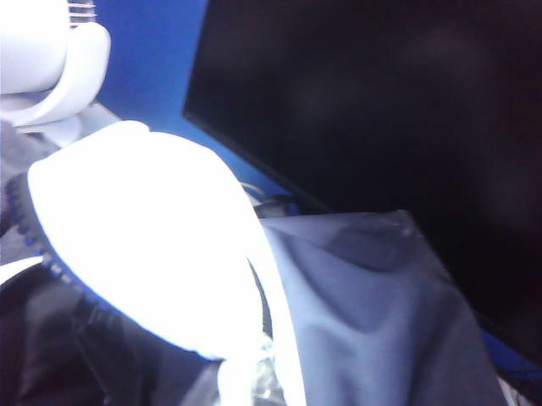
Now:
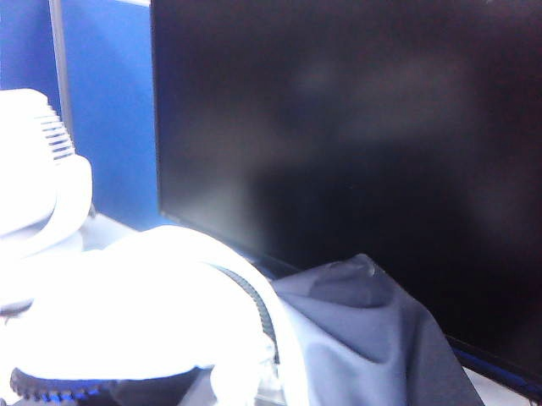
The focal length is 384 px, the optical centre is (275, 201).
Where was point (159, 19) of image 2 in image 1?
out of view
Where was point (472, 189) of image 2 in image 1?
out of view
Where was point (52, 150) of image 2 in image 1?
[70, 10]
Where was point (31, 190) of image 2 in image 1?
[38, 48]
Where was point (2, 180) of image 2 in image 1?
[9, 26]
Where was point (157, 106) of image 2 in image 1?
out of view
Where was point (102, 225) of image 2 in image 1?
[97, 115]
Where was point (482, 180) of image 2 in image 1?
out of view
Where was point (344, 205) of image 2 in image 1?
[404, 153]
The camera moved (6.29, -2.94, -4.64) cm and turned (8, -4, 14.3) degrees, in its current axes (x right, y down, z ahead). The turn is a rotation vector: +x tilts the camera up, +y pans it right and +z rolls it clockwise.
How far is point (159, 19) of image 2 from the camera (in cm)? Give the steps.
In image 1: out of view, so can't triangulate
Estimated depth ≈ 41.3 cm
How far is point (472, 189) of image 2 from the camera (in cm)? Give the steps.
In image 1: out of view, so can't triangulate
Estimated depth ≈ 32.9 cm
